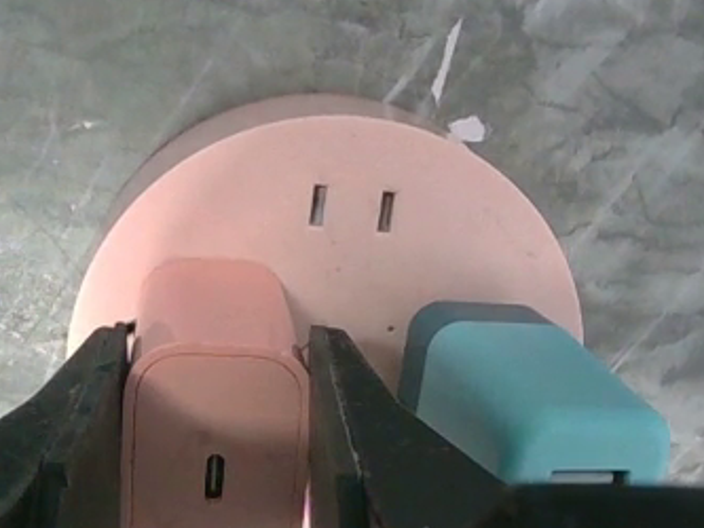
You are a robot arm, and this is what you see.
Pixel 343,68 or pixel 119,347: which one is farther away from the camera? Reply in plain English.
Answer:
Of pixel 343,68 and pixel 119,347, the camera is farther from pixel 343,68.
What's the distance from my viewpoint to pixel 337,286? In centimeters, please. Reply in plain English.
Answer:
The camera is separated from pixel 337,286 by 17.1 centimetres.
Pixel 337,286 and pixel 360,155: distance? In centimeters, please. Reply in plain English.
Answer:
Going straight from pixel 337,286 to pixel 360,155 covers 2.4 centimetres.
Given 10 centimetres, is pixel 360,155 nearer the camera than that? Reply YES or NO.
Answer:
NO.
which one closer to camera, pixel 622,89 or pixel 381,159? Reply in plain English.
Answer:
Of pixel 622,89 and pixel 381,159, the lower depth value goes to pixel 381,159.
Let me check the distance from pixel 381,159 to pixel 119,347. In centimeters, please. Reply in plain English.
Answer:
The actual distance between pixel 381,159 and pixel 119,347 is close to 6.0 centimetres.
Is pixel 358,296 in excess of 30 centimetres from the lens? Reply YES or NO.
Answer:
NO.
